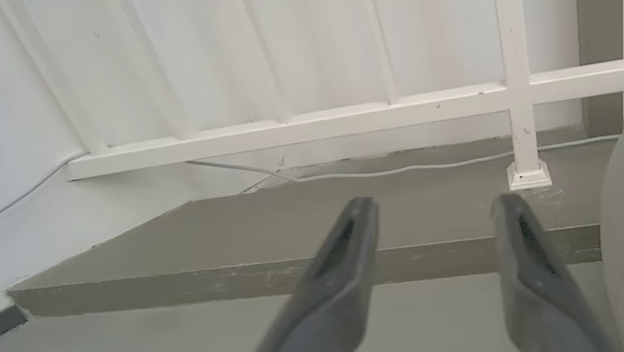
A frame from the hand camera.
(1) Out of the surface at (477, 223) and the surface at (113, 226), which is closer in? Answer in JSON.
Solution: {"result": "surface at (477, 223)"}
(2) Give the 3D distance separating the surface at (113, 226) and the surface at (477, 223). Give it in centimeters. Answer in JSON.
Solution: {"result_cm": 75.0}
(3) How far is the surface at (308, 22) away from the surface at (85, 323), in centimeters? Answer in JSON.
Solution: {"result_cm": 70.5}
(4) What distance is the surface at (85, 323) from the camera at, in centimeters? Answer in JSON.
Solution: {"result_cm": 98.2}
